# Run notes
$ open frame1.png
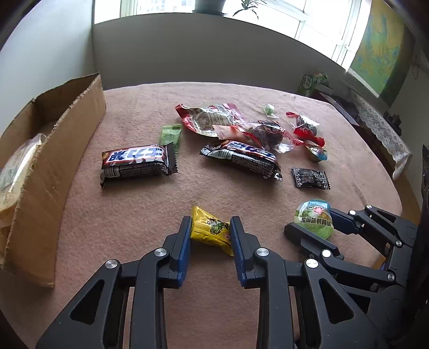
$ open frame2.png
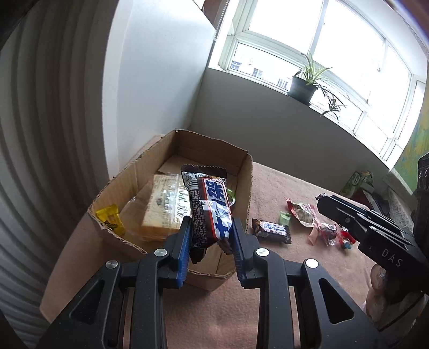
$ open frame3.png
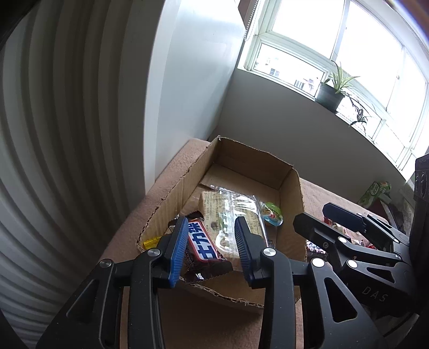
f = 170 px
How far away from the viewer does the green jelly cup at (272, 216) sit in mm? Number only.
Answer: 242
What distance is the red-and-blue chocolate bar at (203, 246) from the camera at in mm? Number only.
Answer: 131
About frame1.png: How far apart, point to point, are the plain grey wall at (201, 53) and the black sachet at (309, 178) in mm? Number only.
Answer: 710
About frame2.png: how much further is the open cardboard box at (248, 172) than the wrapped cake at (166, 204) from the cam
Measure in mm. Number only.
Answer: 85
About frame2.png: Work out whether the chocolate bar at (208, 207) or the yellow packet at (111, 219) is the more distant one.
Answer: yellow packet
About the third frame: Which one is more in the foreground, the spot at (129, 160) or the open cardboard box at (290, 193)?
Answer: spot at (129, 160)
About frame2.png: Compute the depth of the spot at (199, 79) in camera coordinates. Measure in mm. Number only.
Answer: 657
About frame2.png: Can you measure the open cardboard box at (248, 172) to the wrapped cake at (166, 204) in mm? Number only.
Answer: 156
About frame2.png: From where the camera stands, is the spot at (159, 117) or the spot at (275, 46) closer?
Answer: spot at (159, 117)
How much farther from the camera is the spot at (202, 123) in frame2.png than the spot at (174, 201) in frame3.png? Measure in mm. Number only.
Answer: 645
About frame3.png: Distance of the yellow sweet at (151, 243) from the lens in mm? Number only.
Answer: 141
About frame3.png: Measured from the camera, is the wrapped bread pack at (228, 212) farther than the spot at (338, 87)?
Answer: no
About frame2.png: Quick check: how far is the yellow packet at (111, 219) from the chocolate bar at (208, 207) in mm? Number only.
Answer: 128
